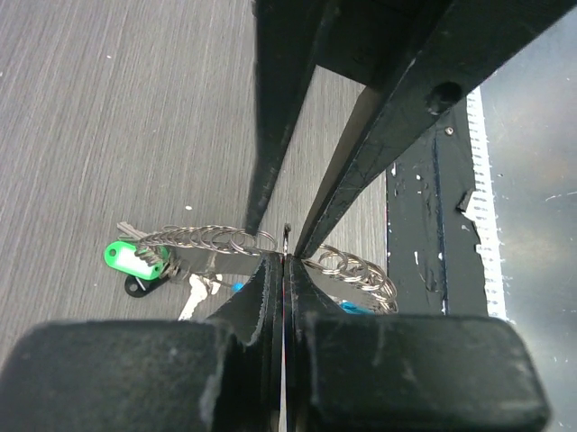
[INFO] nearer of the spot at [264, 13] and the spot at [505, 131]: the spot at [264, 13]
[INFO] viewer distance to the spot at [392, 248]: 34.2 cm
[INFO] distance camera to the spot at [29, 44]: 32.3 cm
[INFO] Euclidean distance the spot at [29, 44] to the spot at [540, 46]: 60.9 cm
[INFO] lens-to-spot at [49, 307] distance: 26.5 cm
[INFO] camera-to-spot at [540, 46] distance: 47.9 cm
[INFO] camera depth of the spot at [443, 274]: 34.5 cm
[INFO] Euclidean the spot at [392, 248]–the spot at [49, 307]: 29.4 cm
